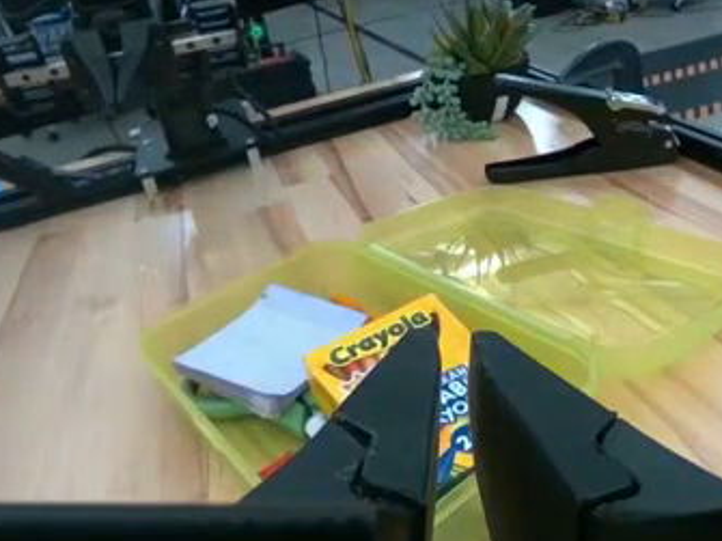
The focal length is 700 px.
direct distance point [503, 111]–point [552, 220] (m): 0.232
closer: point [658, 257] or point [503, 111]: point [658, 257]
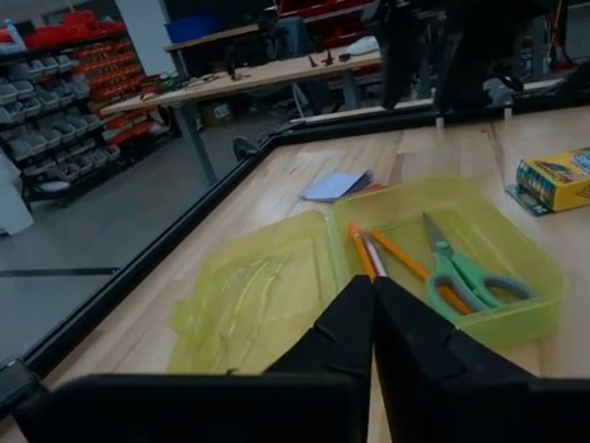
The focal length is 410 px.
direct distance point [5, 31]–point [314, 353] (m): 5.252
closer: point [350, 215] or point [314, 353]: point [314, 353]
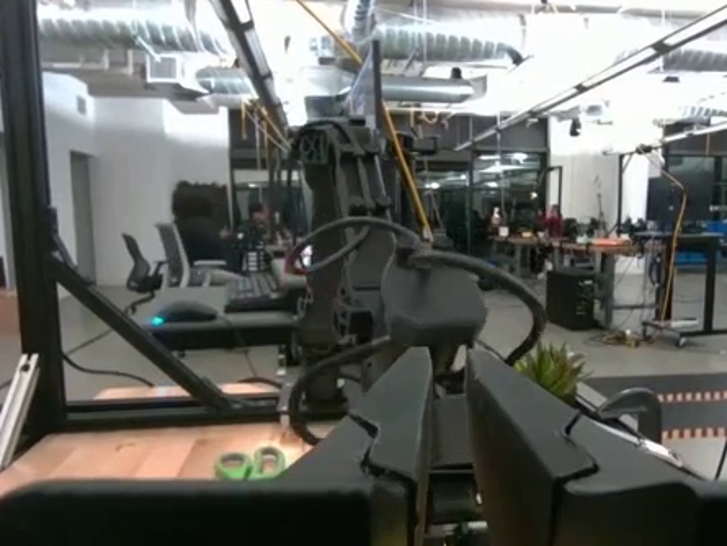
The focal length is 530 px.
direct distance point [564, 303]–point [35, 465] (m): 4.616
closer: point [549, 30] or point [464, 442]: point [464, 442]
